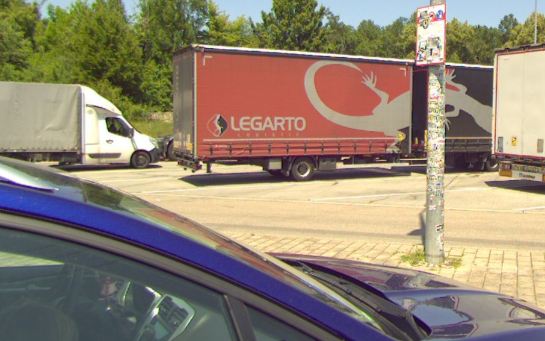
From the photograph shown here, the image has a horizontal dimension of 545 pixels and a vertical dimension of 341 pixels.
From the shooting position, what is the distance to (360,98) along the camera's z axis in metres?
19.8

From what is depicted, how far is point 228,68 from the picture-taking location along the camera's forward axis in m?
18.0

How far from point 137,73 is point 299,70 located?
2250cm

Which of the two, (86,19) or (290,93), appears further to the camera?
(86,19)

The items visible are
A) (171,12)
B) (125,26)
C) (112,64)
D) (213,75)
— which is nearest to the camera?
(213,75)

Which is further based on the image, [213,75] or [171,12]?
[171,12]

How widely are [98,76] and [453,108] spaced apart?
24189mm

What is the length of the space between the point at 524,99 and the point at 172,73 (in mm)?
11063

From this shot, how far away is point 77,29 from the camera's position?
142ft

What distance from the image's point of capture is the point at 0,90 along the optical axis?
22430 mm

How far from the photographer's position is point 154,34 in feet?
140

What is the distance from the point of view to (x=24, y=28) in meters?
47.3

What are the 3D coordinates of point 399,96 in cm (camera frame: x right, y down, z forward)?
(446, -250, 2038)

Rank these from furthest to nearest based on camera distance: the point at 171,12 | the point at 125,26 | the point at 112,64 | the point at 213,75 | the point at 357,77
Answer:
the point at 125,26 → the point at 171,12 → the point at 112,64 → the point at 357,77 → the point at 213,75

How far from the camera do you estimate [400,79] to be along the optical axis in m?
20.4

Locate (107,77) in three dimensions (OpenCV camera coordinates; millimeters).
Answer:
(-10154, -5639, 38753)

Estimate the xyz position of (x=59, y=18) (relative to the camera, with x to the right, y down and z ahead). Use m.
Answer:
(-15.42, -10.74, 45.91)

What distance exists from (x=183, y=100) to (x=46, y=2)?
3309 centimetres

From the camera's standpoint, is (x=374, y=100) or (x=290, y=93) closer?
(x=290, y=93)

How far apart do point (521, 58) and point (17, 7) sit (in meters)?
40.1

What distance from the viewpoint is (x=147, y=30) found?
42.7 meters

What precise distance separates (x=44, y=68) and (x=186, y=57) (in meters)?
24.3

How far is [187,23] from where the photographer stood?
41451 mm
